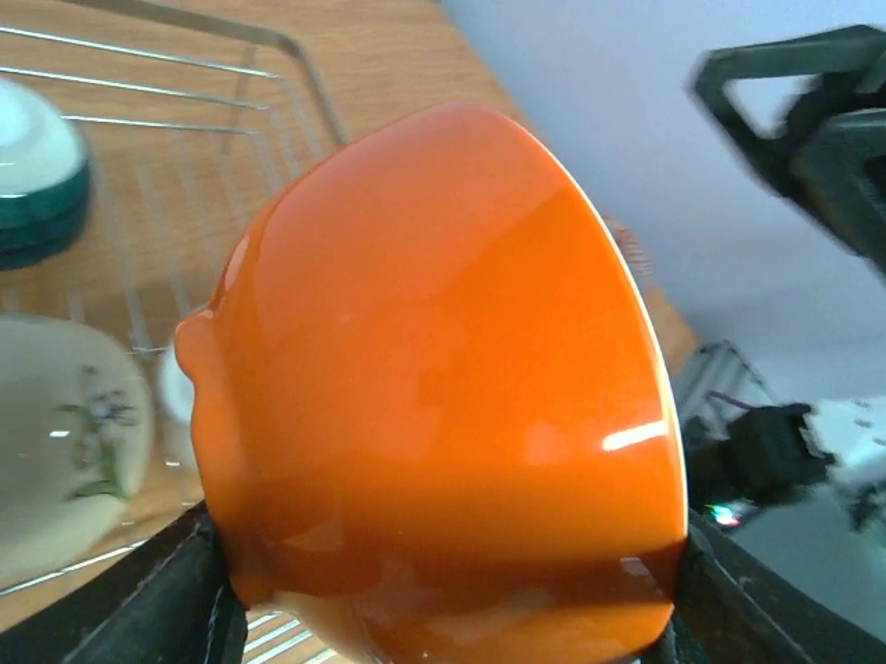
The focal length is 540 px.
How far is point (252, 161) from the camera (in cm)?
48.4
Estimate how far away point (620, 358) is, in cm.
6.7
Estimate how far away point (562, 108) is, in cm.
81.6
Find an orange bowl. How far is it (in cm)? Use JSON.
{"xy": [435, 432], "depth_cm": 6.8}
